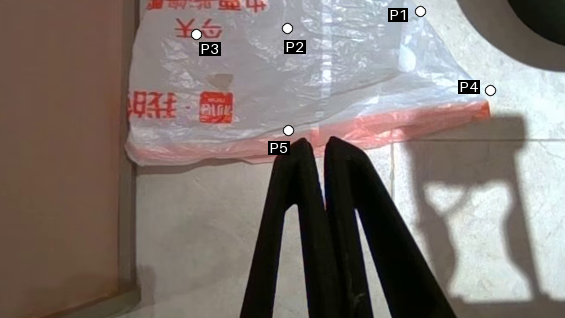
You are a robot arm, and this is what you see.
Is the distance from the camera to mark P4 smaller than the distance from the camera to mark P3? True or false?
false

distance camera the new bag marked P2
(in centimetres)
about 58.0 centimeters

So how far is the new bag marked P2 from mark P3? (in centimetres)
about 9.2 centimeters

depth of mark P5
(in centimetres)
about 61.4 centimeters

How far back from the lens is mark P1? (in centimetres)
about 64.9 centimeters

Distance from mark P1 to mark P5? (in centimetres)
about 20.5 centimeters

